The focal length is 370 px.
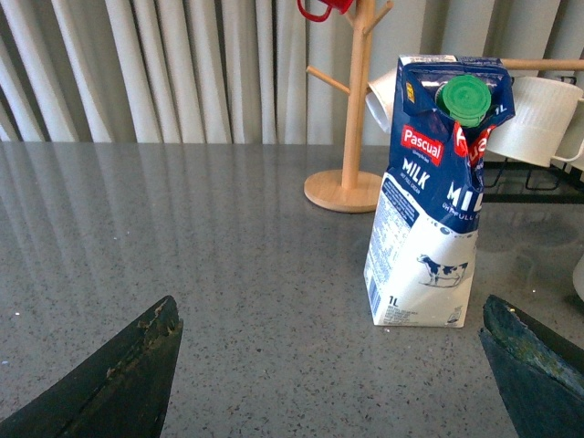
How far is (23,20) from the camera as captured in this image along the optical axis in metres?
0.611

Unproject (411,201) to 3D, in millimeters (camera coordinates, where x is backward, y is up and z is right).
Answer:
(-264, 17, 87)

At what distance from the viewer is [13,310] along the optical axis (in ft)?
1.020

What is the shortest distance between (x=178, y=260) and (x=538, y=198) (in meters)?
0.500

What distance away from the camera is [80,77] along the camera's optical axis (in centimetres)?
66.0

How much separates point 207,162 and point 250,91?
161mm

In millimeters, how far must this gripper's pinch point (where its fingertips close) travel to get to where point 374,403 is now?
175

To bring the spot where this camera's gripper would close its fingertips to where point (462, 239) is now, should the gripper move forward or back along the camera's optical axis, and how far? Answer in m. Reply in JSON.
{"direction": "forward", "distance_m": 0.128}

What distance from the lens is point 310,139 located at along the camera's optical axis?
2.406ft

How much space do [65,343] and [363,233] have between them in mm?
315

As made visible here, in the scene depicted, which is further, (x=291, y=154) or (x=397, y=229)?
(x=291, y=154)

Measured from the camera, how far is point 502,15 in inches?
24.46

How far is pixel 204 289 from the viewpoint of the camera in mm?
341

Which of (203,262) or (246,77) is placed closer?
(203,262)

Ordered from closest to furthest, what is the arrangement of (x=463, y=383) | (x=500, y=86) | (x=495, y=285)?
(x=500, y=86), (x=463, y=383), (x=495, y=285)

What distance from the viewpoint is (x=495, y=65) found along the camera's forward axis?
0.762 feet

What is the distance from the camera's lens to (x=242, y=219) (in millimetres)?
461

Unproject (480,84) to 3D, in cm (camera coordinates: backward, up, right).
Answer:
(-22.3, 8.7, 11.6)

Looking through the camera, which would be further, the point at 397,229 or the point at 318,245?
the point at 318,245

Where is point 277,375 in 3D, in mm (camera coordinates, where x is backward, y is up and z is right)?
(-258, -107, -10)

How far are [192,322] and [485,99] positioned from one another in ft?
0.883

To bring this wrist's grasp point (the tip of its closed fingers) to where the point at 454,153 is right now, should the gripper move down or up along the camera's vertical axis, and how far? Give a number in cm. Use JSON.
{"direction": "up", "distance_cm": 6.3}

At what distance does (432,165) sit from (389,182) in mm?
65

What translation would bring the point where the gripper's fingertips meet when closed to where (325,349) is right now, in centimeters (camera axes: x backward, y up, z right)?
(-17.7, -7.5, 1.7)

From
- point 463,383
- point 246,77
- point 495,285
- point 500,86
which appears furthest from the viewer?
point 246,77

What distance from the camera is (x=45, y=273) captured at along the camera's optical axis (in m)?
0.358

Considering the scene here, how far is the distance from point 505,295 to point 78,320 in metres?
0.382
